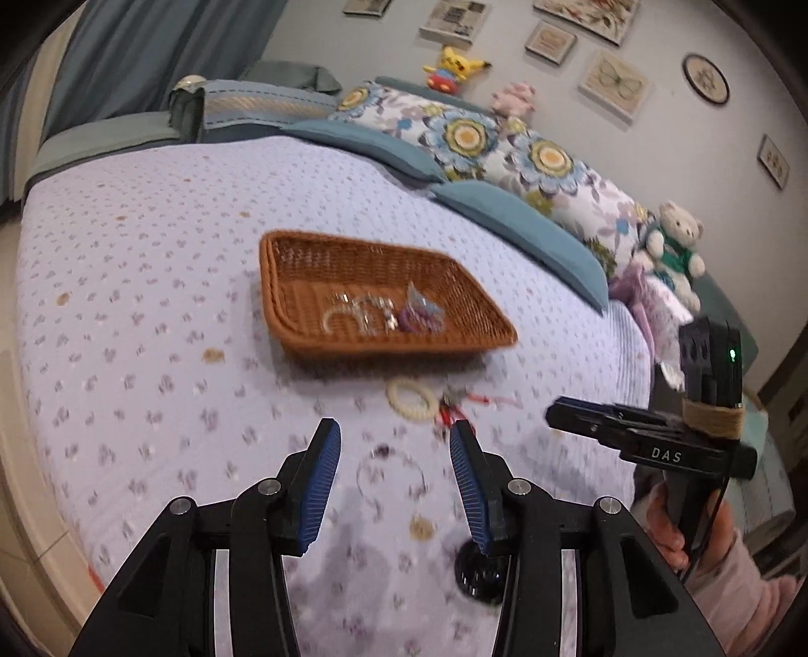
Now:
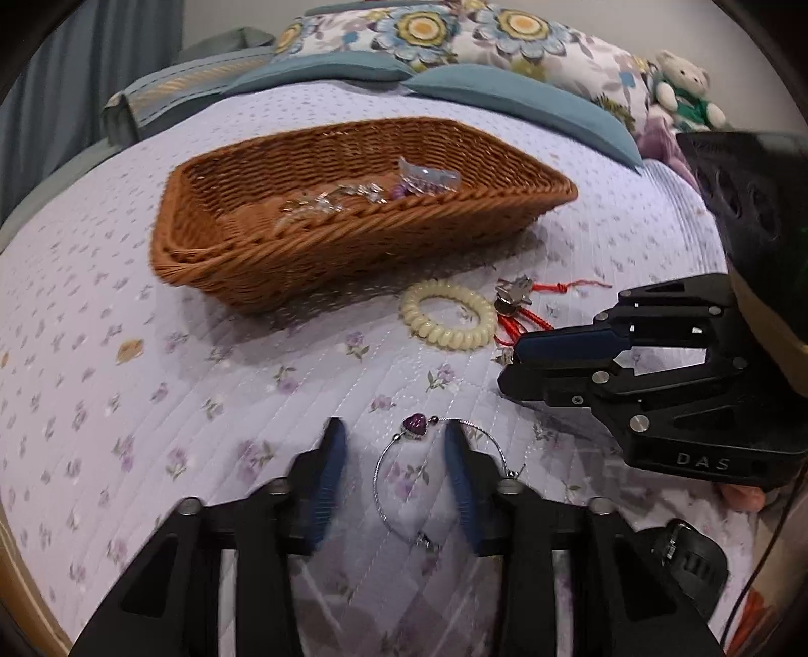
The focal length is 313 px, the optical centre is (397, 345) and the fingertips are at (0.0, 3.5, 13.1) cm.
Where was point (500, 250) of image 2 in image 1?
[455, 366]
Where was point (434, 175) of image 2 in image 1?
[429, 307]
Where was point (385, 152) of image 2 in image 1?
[402, 271]
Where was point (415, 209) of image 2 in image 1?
[411, 344]
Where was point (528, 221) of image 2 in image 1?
[479, 354]
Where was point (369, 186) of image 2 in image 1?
[386, 301]
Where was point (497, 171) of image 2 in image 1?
[472, 311]
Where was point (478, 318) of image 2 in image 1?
[428, 406]
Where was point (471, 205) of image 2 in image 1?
[444, 347]
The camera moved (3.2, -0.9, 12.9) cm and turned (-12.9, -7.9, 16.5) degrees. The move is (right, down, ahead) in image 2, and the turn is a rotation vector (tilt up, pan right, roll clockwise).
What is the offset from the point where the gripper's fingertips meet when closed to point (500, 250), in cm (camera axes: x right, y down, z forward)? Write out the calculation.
Match in image 1: (455, 366)
Lens distortion: too large to triangulate
Estimated depth ≈ 22.5 cm
Right of the camera ≈ 8.0 cm
Down from the camera ≈ -7.3 cm
Offset = (right, down, depth) - fingertips = (8.0, -7.3, 22.5) - (0.0, 3.5, 13.1) = (8.0, -10.8, 9.4) cm
Would the fingertips close on that exact spot? no
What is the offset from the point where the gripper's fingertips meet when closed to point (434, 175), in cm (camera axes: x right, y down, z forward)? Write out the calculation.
Match in image 1: (429, 307)
Lens distortion: too large to triangulate
Estimated depth ≈ 22.5 cm
Right of the camera ≈ 2.9 cm
Down from the camera ≈ -13.7 cm
Offset = (right, down, depth) - fingertips = (2.9, -13.7, 22.5) - (0.0, 3.5, 13.1) = (2.9, -17.2, 9.4) cm
Would the fingertips close on that exact spot? no
